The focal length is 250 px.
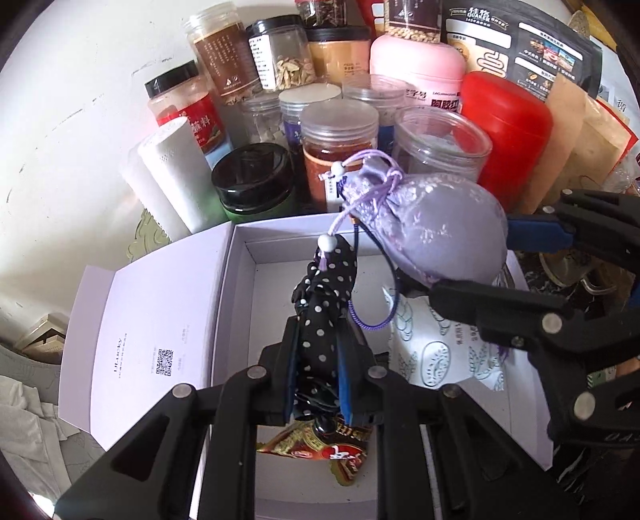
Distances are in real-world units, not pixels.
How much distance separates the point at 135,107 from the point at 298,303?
0.309 m

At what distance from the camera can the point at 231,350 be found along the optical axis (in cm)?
15.7

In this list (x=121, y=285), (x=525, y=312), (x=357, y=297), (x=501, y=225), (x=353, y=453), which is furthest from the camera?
(x=121, y=285)

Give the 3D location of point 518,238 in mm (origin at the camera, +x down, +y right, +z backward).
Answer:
(-9, 97, -88)

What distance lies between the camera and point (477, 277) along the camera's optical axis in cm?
7.6

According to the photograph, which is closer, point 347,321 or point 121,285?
point 347,321

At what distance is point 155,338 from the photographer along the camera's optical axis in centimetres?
15.4

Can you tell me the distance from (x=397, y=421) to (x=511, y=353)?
14.7cm

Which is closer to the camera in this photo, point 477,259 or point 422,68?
point 477,259

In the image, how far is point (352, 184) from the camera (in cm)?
9.7

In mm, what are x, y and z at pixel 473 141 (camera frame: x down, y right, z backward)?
(-98, 133, -161)

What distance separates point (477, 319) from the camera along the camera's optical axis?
2.68 inches

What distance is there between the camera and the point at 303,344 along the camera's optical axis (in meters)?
0.101

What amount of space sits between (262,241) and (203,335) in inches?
3.73

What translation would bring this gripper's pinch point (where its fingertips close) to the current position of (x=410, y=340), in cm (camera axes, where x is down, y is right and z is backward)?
(1.6, 5.8, -0.7)

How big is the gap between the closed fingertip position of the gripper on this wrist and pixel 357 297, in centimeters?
8.3

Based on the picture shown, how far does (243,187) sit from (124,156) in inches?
8.85

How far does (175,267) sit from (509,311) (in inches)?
8.79

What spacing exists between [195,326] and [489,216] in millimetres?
173

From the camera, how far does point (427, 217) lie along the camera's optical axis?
0.261 feet

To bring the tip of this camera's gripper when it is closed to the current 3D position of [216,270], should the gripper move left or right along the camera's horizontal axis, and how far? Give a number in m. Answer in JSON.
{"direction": "left", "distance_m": 0.071}

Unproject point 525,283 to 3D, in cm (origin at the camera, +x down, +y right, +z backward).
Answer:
(1.9, 15.8, -13.5)

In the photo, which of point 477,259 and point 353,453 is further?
point 353,453

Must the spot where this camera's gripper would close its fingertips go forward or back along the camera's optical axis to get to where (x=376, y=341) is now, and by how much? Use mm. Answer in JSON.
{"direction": "forward", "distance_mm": 53}

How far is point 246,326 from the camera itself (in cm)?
19.1

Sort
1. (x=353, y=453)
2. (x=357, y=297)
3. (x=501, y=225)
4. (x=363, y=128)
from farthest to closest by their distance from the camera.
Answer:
1. (x=357, y=297)
2. (x=363, y=128)
3. (x=353, y=453)
4. (x=501, y=225)

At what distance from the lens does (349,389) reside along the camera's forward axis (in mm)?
73
